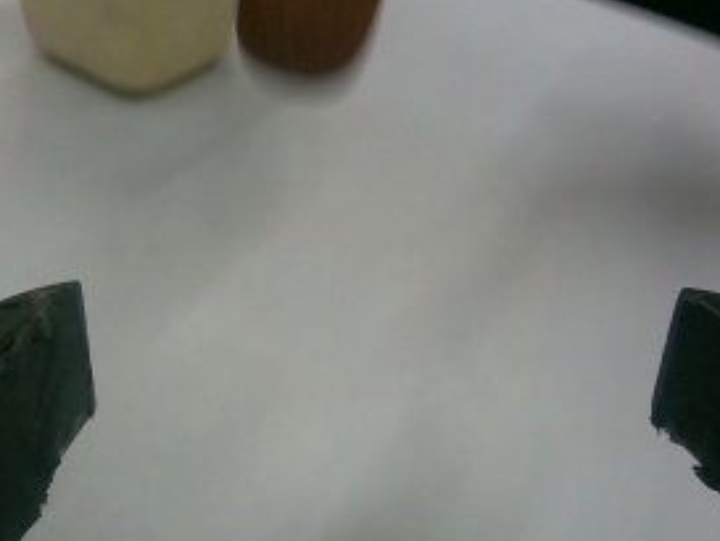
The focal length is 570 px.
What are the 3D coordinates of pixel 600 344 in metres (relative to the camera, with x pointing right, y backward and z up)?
(0.090, -0.221, -0.028)

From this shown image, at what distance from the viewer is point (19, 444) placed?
0.219ft

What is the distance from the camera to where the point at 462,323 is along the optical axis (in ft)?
0.702

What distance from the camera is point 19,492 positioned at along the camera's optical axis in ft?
0.219

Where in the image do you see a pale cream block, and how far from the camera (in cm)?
[127,19], 23.8 cm

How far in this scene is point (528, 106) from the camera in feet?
1.115

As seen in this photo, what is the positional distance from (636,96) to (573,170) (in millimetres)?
118

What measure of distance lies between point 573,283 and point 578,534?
105 mm

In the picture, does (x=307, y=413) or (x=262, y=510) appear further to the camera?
(x=307, y=413)

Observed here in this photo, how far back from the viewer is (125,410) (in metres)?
0.163

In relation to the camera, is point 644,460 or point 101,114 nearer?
point 644,460

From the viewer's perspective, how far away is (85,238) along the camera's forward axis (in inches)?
8.05

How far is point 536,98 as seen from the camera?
34.8 cm

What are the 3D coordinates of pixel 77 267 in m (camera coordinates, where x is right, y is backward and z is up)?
(-0.099, -0.194, 0.001)

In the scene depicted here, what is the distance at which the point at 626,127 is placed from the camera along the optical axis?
0.346 meters

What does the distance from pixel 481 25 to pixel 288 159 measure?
0.735 ft

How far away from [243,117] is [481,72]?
0.526 ft

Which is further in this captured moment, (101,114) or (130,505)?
(101,114)
